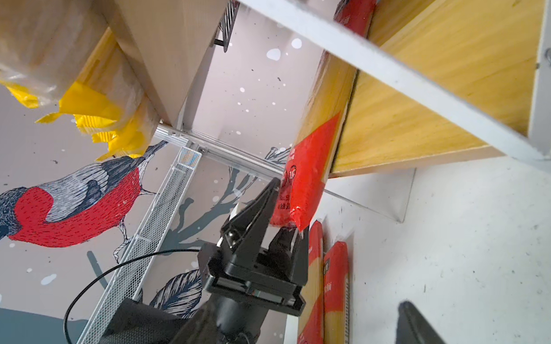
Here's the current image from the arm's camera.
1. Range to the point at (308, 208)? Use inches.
10.6 inches.
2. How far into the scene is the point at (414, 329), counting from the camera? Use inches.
3.1 inches.
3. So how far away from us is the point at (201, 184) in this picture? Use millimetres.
874 millimetres.
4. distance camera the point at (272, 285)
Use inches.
10.9 inches.
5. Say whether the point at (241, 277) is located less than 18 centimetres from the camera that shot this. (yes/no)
No.
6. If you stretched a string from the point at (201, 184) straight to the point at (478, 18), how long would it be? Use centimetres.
80.0 centimetres.
